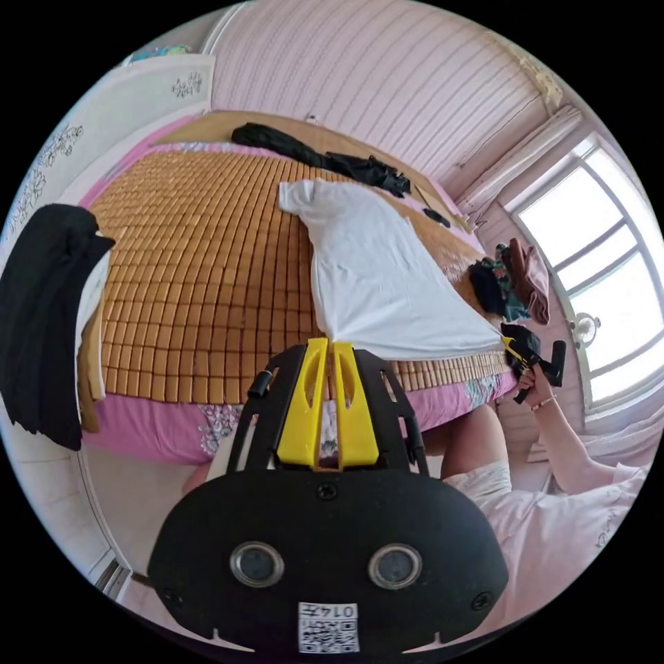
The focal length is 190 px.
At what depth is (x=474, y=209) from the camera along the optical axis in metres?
1.66

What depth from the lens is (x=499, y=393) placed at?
0.68 m

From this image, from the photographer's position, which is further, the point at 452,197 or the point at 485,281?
the point at 452,197

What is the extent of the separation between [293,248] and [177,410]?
16.65 inches

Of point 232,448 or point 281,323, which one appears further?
point 281,323

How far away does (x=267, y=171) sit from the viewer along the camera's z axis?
536mm

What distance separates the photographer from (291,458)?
0.06 metres

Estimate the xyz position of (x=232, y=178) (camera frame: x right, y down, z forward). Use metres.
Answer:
(-0.338, -0.530, 0.458)

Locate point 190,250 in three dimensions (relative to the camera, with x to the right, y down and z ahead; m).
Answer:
(-0.317, -0.193, 0.334)

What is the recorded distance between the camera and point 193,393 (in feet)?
0.86

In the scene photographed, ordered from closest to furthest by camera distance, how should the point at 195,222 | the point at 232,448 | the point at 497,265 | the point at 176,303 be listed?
the point at 232,448 → the point at 176,303 → the point at 195,222 → the point at 497,265

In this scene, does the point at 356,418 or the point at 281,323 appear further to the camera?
the point at 281,323

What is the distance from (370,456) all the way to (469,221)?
6.471 feet

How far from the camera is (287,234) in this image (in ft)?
1.48

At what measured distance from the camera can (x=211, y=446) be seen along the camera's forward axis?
25.5 cm

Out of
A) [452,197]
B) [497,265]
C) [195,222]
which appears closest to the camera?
[195,222]

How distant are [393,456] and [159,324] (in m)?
0.40

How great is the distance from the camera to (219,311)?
32.3 centimetres

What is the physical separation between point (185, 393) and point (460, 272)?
114.1cm

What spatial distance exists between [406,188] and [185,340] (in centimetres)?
138.6

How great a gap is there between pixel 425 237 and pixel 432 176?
5.727 ft

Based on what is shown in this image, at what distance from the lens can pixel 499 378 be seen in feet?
2.24

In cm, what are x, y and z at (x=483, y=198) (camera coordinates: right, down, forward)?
(174.0, -162.1, 149.4)
